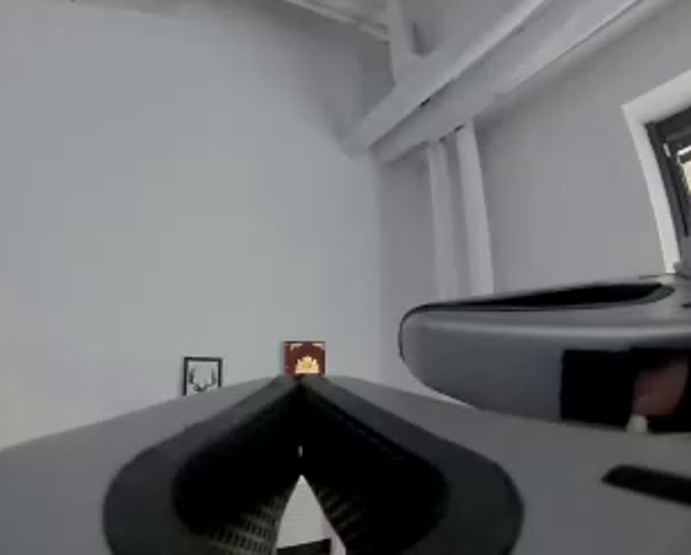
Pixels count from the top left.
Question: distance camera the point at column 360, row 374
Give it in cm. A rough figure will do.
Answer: Roughly 164 cm from the viewpoint.

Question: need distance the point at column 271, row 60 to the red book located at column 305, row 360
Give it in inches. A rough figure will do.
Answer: Somewhere around 60 in.

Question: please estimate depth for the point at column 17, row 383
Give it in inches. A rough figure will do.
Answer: Its depth is about 37 in.

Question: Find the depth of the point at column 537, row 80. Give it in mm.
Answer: It's 1223 mm away.

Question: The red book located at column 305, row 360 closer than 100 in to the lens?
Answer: yes

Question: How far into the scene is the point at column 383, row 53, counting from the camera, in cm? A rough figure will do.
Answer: Its depth is about 198 cm.

